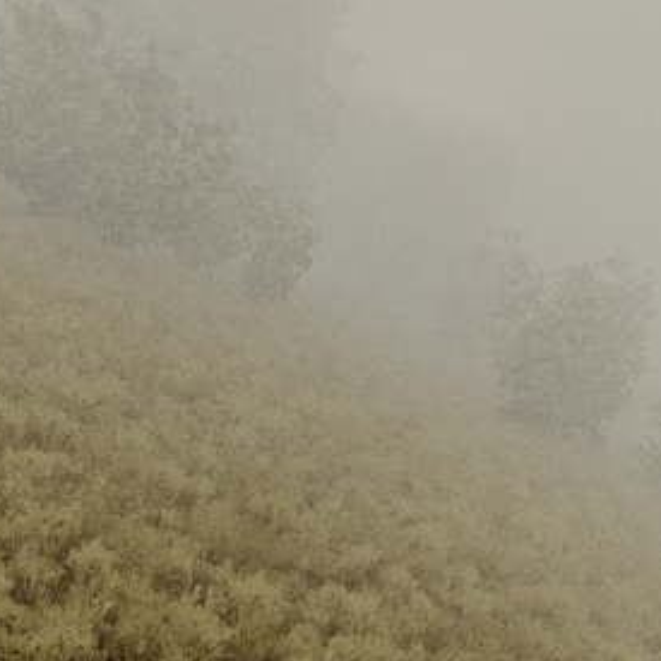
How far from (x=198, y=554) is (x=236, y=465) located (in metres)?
2.65

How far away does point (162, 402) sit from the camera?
1215cm

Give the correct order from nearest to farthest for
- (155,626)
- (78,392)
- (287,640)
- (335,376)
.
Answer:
(155,626)
(287,640)
(78,392)
(335,376)

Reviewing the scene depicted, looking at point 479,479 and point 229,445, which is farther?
point 479,479

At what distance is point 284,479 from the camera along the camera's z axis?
11.0 meters

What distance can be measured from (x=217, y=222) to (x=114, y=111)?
5300 millimetres

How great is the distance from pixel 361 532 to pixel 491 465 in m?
8.92

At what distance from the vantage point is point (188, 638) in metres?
5.74

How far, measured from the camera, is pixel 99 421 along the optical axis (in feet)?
35.0

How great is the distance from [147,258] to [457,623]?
77.7 ft

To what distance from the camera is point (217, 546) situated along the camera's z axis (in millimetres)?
8175

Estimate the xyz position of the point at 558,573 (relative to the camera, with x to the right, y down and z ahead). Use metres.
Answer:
(3.66, 3.91, 11.70)

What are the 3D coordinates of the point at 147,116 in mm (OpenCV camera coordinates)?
(-5521, -6205, 25237)

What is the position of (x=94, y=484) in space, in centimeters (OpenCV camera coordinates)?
(-259, 174, 838)

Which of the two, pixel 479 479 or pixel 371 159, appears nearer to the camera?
pixel 479 479

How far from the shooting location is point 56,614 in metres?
5.23

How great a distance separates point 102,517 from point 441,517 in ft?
19.8

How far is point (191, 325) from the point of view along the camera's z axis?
64.9ft

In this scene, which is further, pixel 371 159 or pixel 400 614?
pixel 371 159

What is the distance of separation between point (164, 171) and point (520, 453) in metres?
13.7

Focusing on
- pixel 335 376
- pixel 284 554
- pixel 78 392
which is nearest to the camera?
pixel 284 554
